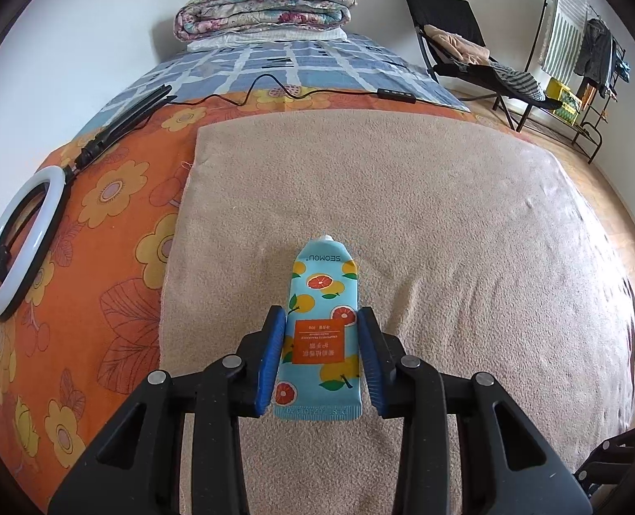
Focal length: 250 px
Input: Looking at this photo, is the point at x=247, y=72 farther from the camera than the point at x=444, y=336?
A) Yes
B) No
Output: A)
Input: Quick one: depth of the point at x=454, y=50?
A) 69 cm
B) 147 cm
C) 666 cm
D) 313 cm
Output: A)
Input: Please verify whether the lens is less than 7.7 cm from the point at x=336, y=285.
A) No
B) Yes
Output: A)
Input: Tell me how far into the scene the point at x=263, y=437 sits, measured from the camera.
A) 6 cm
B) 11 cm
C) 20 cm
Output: B)
